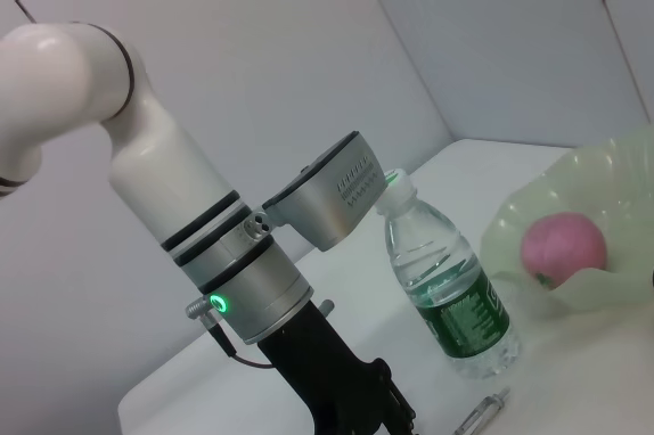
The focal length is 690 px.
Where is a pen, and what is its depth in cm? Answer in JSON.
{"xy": [477, 420], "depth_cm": 51.1}
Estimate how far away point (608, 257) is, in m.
0.593
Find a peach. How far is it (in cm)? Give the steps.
Pixel: (564, 249)
Edge pixels: (522, 262), (601, 233)
Size in the image = √((601 - 522)² + (262 - 233)²) = 84 px
Real size ≈ 6.6 cm
Distance from the camera = focal length · real size / size in the image = 690 · 6.6 / 84 = 54.2 cm
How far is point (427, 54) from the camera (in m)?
0.933
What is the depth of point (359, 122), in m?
0.976
